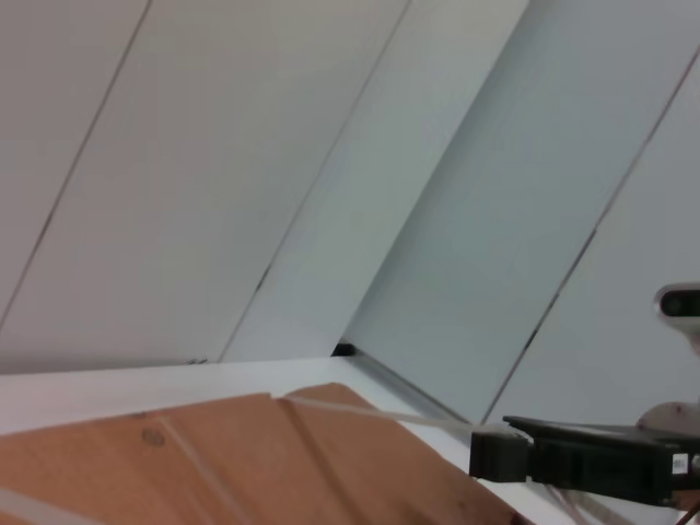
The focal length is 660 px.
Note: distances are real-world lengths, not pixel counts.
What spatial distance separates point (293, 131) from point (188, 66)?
21.2 cm

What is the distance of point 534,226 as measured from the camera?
46.86 inches

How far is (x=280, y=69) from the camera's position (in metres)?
0.83

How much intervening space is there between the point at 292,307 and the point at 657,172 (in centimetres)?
63.6

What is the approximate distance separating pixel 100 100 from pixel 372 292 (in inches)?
31.73

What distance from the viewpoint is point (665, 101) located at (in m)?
1.07

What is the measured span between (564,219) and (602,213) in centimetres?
6.1

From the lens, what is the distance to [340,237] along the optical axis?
3.757 feet

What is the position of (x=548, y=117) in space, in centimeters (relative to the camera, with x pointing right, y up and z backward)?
(36.1, 26.0, -117.7)

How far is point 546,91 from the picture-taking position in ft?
3.87

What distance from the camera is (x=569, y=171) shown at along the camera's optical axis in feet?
3.80

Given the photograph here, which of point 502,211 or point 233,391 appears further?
point 502,211

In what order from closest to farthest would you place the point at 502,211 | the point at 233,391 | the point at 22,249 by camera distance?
1. the point at 22,249
2. the point at 233,391
3. the point at 502,211

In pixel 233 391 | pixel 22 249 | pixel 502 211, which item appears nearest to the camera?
pixel 22 249

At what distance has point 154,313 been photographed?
2.928 ft

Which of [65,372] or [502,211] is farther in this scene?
[502,211]

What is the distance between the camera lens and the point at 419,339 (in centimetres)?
132.4

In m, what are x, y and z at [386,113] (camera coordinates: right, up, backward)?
(0.069, 0.241, -1.055)

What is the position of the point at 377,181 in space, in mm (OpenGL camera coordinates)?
(60, 145, -1138)

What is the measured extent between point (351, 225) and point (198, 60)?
1.570 feet

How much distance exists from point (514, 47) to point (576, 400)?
2.084 ft

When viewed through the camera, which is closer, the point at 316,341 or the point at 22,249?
the point at 22,249

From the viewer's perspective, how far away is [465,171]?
1.26 metres
